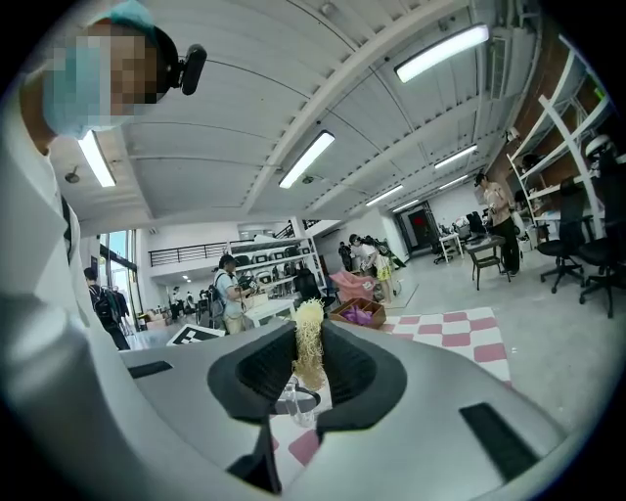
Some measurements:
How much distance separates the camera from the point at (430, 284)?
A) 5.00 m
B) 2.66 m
B

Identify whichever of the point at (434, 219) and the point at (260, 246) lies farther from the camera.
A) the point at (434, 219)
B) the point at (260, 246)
A

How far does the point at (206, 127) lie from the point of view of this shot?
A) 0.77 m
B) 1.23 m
B

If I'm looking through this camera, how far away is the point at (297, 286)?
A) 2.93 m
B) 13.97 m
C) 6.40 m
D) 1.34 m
A

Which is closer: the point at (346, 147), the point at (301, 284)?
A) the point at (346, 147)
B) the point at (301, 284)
A

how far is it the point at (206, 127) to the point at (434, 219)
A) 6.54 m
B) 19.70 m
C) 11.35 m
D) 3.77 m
A

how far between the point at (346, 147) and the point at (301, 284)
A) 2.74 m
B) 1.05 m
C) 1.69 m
A

